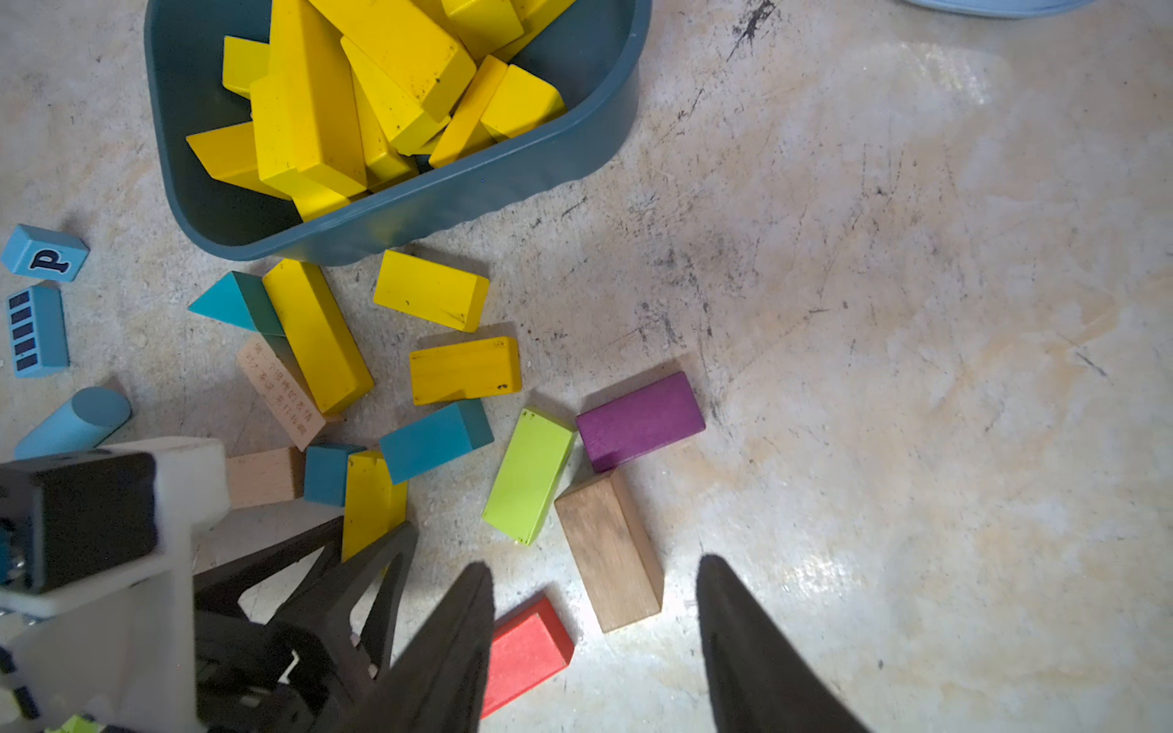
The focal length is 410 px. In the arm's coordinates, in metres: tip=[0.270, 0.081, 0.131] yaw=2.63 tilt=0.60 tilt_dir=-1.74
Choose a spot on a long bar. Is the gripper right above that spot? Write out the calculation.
Long bar: at (317, 335)
Where the gripper would land: (643, 490)
Gap right in the picture: about -0.189 m
Gap up in the picture: about 0.076 m
Picture right, in the arm's axes = (cos(yaw), sin(yaw)) = (cos(2.63), sin(2.63)) = (-0.872, 0.490)
Picture up, in the arm's axes = (-sin(yaw), cos(yaw)) = (-0.490, -0.872)
Move = gap right * picture right + gap up * picture up = -0.189 * (-0.872, 0.490) + 0.076 * (-0.490, -0.872) = (0.128, -0.159) m
Goal = tip + move = (0.270, 0.081) + (0.128, -0.159) = (0.398, -0.078) m
Length of the move = sqrt(0.128^2 + (-0.159)^2) = 0.204 m
Lined up (within 0.02 m)? 0.204 >= 0.02, so no
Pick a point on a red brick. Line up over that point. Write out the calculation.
Red brick: at (527, 653)
Where the gripper would land: (643, 490)
Gap right in the picture: about -0.059 m
Gap up in the picture: about -0.078 m
Picture right, in the arm's axes = (cos(yaw), sin(yaw)) = (cos(2.63), sin(2.63)) = (-0.872, 0.490)
Picture up, in the arm's axes = (-sin(yaw), cos(yaw)) = (-0.490, -0.872)
Move = gap right * picture right + gap up * picture up = -0.059 * (-0.872, 0.490) + (-0.078) * (-0.490, -0.872) = (0.090, 0.039) m
Goal = tip + move = (0.270, 0.081) + (0.090, 0.039) = (0.360, 0.120) m
Length of the move = sqrt(0.090^2 + 0.039^2) = 0.098 m
Lined up before the move (within 0.02 m)? 0.098 >= 0.02, so no
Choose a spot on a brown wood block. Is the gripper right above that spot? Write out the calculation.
Brown wood block: at (610, 545)
Where the gripper would land: (643, 490)
Gap right in the picture: about -0.013 m
Gap up in the picture: about -0.019 m
Picture right, in the arm's axes = (cos(yaw), sin(yaw)) = (cos(2.63), sin(2.63)) = (-0.872, 0.490)
Picture up, in the arm's axes = (-sin(yaw), cos(yaw)) = (-0.490, -0.872)
Move = gap right * picture right + gap up * picture up = -0.013 * (-0.872, 0.490) + (-0.019) * (-0.490, -0.872) = (0.021, 0.010) m
Goal = tip + move = (0.270, 0.081) + (0.021, 0.010) = (0.291, 0.091) m
Length of the move = sqrt(0.021^2 + 0.010^2) = 0.023 m
Lined up (within 0.02 m)? 0.023 >= 0.02, so no
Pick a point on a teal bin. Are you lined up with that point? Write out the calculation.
Teal bin: at (443, 203)
Where the gripper would land: (643, 490)
Gap right in the picture: about -0.091 m
Gap up in the picture: about 0.130 m
Picture right, in the arm's axes = (cos(yaw), sin(yaw)) = (cos(2.63), sin(2.63)) = (-0.872, 0.490)
Picture up, in the arm's axes = (-sin(yaw), cos(yaw)) = (-0.490, -0.872)
Move = gap right * picture right + gap up * picture up = -0.091 * (-0.872, 0.490) + 0.130 * (-0.490, -0.872) = (0.016, -0.158) m
Goal = tip + move = (0.270, 0.081) + (0.016, -0.158) = (0.286, -0.077) m
Length of the move = sqrt(0.016^2 + (-0.158)^2) = 0.159 m
Lined up (within 0.02 m)? 0.159 >= 0.02, so no
